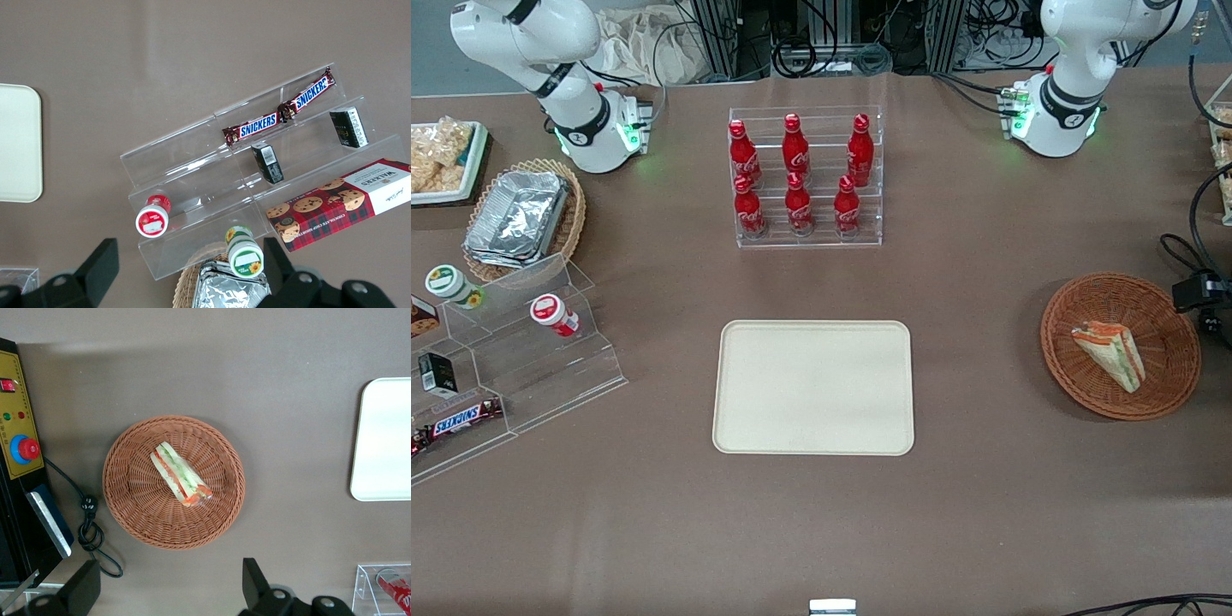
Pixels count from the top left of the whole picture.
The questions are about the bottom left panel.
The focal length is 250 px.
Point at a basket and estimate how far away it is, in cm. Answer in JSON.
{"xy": [134, 500], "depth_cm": 56.0}
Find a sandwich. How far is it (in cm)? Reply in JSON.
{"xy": [180, 475], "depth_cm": 49.3}
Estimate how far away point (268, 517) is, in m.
0.585
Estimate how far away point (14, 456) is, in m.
0.471
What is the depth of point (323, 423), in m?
0.532
